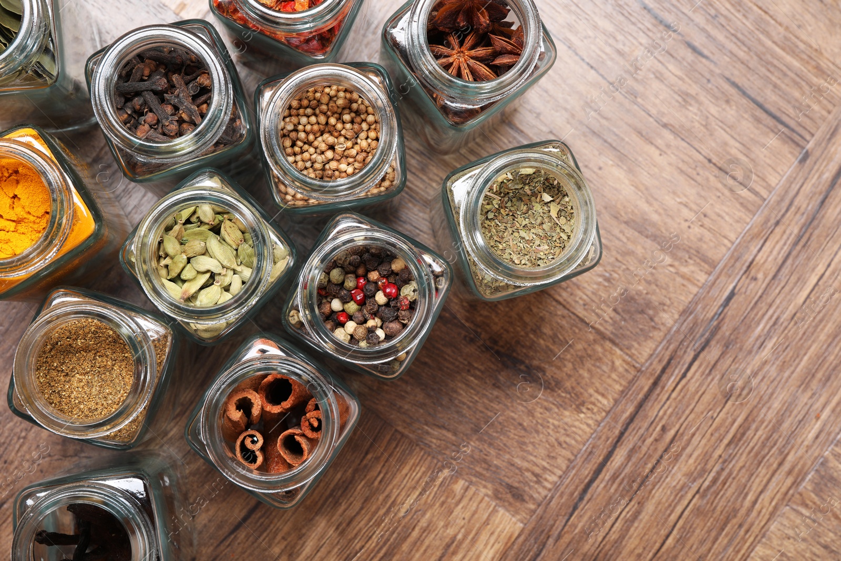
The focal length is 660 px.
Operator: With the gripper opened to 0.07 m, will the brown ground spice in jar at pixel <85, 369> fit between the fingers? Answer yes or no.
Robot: yes
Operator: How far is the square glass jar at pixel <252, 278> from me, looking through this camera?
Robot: It's roughly 0.217 m from the lens.
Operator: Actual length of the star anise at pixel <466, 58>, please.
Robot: Probably 0.026 m.
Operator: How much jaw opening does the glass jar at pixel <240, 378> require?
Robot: 0.051 m
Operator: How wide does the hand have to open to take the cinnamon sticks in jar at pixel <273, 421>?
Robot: The cinnamon sticks in jar at pixel <273, 421>: about 0.046 m.
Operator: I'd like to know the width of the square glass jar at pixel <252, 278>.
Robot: It measures about 0.050 m.
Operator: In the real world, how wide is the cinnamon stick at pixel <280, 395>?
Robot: I'd say 0.016 m.
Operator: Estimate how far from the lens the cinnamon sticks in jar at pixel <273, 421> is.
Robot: Its depth is about 0.238 m.
